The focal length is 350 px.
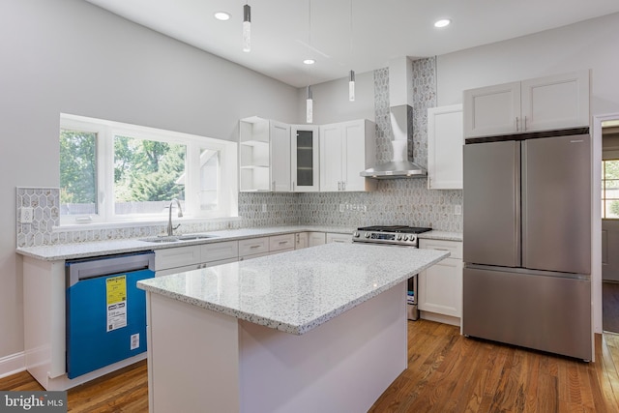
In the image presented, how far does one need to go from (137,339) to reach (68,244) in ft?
3.01

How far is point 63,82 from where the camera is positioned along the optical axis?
8.75ft

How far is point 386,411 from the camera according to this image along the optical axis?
2076mm

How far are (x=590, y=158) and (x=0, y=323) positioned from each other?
4412mm

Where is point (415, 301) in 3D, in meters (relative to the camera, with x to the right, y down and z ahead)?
(1.11, 0.99, 3.62)

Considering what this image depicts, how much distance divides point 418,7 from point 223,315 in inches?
116

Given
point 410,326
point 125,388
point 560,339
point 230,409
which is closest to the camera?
point 230,409

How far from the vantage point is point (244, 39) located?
164 cm

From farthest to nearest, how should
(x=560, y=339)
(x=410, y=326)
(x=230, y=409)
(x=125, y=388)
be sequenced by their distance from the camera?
(x=410, y=326) > (x=560, y=339) > (x=125, y=388) > (x=230, y=409)

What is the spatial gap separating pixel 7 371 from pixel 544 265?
4065 mm

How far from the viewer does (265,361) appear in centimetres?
130

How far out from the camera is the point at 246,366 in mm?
1219

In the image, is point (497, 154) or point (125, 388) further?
point (497, 154)

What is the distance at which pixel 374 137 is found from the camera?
14.5ft

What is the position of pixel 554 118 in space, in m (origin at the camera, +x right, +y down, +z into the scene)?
(1.94, -0.70, 2.74)

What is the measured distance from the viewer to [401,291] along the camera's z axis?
2.39 m

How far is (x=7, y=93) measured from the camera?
2.40 metres

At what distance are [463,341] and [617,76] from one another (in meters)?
2.71

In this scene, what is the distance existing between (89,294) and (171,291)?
4.37 feet

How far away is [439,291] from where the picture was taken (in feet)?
11.4

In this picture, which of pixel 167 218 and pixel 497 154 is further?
pixel 167 218

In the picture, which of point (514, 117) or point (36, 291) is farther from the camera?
point (514, 117)

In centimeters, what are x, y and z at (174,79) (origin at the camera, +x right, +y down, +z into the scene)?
(-134, -126, 344)
